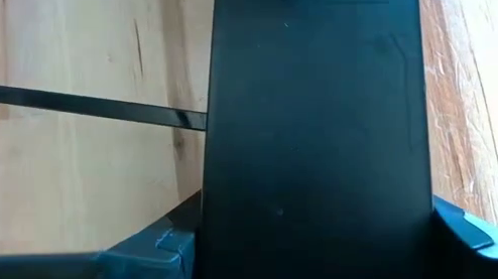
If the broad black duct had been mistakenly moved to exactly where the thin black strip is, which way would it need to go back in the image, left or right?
Right

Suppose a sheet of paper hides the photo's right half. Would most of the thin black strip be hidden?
No

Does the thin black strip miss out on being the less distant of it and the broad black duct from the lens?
Yes

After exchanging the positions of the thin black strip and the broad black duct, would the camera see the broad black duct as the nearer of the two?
No

